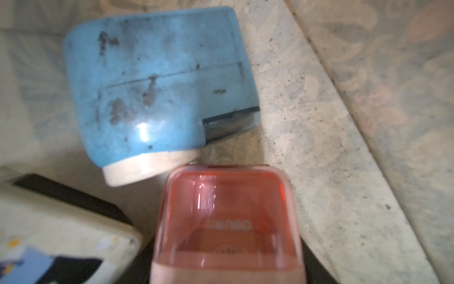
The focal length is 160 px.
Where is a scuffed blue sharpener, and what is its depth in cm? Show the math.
Pixel: (159, 81)
Edge pixels: (75, 111), (251, 67)
Size in the image = √((251 − 75)² + (111 − 67)²) = 181 px
Real size ≈ 8.1 cm
Depth = focal length × real size / size in the image = 160 × 8.1 / 181 = 7.2 cm
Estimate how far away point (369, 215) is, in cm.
10.7
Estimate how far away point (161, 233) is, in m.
0.063
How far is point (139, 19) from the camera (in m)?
0.067
